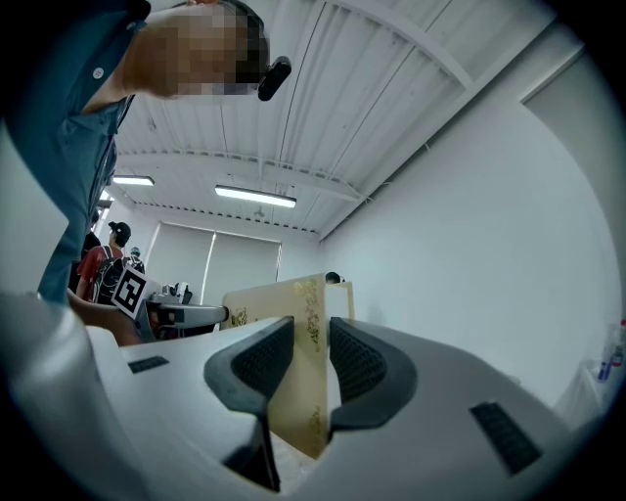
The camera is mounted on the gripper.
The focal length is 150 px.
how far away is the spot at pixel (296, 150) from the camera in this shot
Depth: 1.574 m.
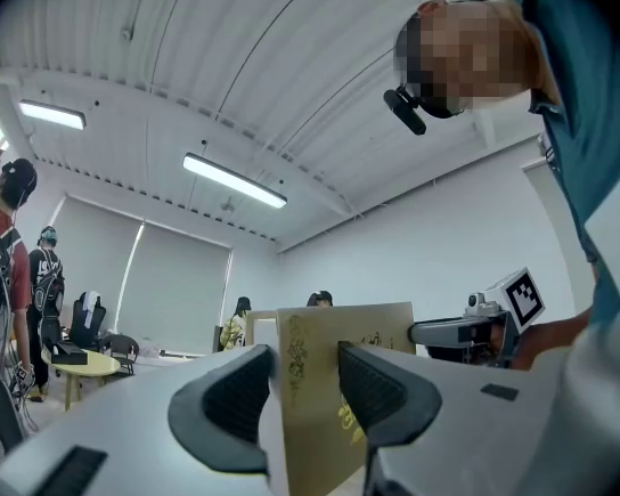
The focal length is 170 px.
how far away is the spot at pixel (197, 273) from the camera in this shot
Depth: 2.659 m.
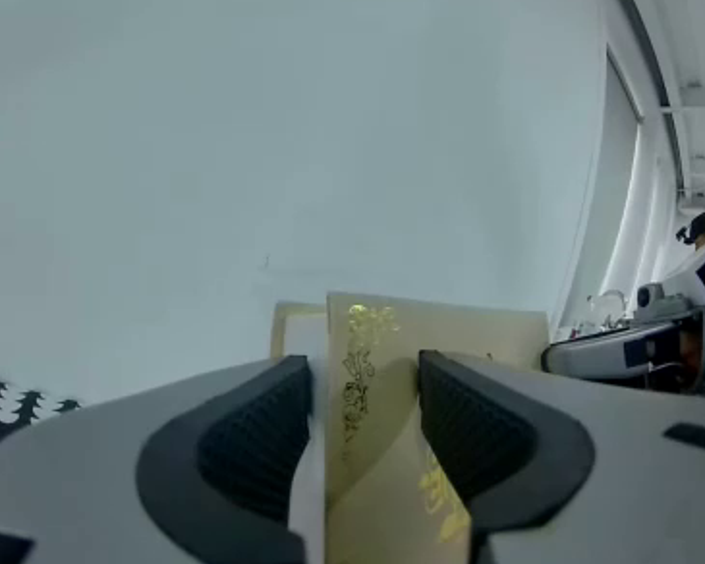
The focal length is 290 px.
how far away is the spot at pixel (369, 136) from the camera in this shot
Depth: 0.465 m.
